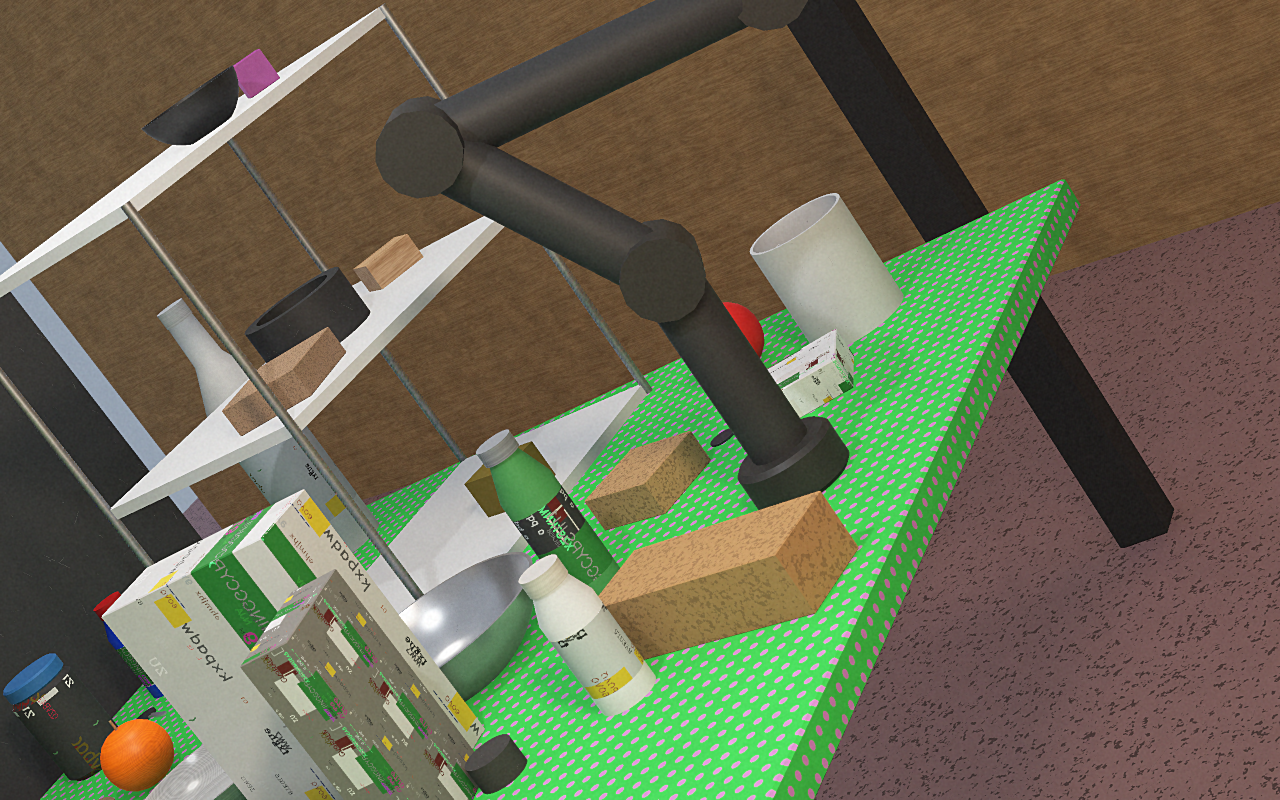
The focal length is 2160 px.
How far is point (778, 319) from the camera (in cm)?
197.2
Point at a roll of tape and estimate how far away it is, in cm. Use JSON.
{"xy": [309, 314], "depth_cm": 185.6}
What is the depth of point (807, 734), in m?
1.229
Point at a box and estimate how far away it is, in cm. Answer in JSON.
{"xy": [648, 481], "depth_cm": 168.8}
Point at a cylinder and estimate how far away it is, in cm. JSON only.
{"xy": [496, 764], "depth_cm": 140.9}
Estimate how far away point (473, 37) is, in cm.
499.5
